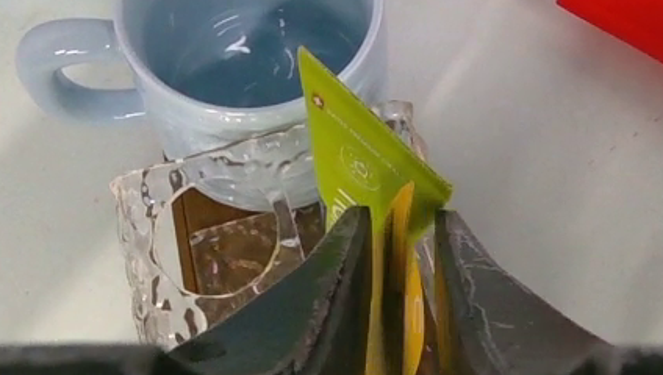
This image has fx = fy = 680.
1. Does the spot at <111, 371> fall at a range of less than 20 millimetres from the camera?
nope
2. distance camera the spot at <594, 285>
about 310 millimetres
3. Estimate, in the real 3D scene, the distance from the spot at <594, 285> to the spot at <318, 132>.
about 201 millimetres
